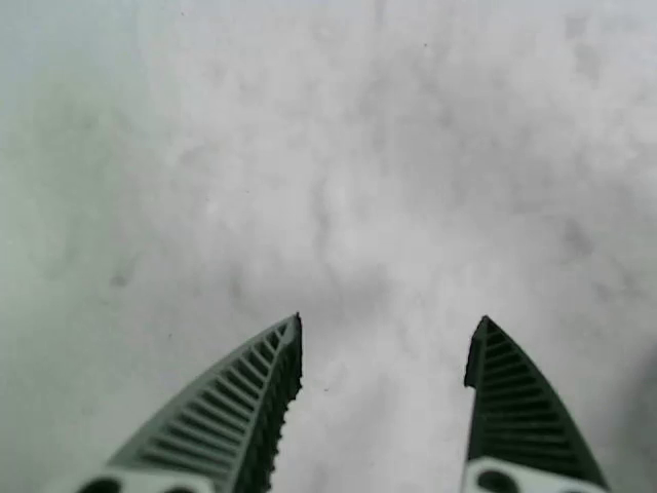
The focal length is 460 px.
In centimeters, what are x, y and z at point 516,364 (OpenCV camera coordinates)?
(4.3, 2.6, 10.6)

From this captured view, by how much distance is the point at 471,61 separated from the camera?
0.559ft

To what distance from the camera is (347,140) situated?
17.4 centimetres

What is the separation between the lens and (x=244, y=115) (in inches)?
7.08

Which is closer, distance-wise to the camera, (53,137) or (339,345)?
(339,345)

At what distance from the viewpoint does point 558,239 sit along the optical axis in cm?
16.1

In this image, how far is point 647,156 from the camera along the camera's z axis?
0.523 feet

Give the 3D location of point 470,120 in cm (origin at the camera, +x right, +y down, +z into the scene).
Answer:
(5.1, -4.6, 16.8)

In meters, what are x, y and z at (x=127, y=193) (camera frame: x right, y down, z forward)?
(-0.079, -0.021, 0.182)

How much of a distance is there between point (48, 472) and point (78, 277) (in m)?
0.074

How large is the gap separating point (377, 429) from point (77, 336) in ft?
0.387

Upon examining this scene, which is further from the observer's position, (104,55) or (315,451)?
(104,55)

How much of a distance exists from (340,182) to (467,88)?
0.057 metres

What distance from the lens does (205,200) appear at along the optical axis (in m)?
0.178

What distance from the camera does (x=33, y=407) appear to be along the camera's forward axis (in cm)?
17.7

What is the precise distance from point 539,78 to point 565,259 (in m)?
0.065

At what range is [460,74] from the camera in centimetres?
17.0

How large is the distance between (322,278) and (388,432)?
0.190 feet

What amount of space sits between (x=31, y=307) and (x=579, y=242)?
20.5 centimetres

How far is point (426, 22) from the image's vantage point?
0.174m
